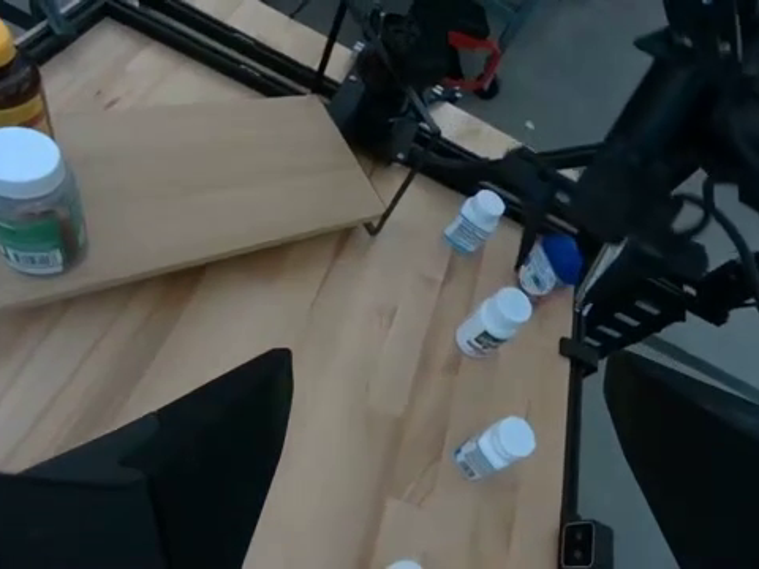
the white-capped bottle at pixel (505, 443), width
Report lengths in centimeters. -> 3.9 cm
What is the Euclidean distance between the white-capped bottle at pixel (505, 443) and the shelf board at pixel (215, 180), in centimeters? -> 39.6 cm
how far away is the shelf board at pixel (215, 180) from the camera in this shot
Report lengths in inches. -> 21.2 in
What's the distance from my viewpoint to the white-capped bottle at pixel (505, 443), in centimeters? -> 47.9 cm
